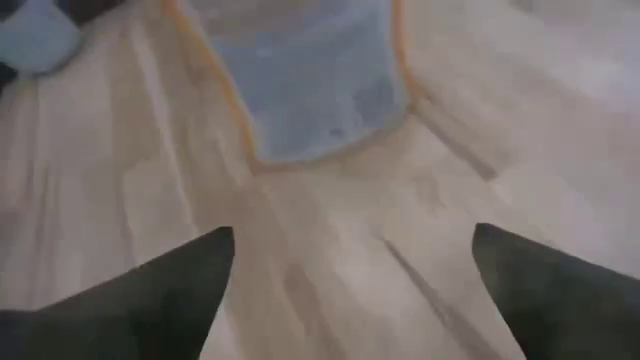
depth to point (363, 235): 194 mm.
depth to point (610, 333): 62 mm.
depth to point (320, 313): 178 mm.
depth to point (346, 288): 181 mm.
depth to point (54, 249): 252 mm.
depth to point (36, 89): 399 mm.
